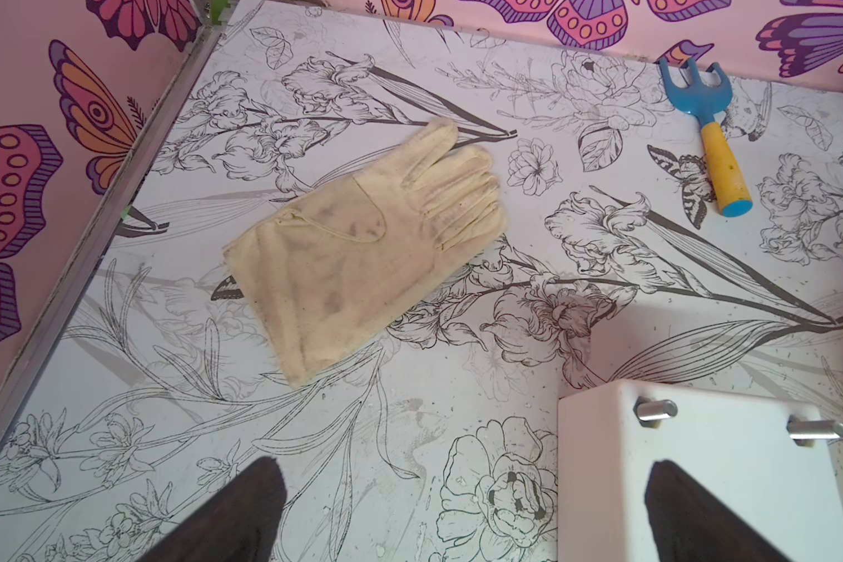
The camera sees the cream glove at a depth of 32 cm.
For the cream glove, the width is 13 cm.
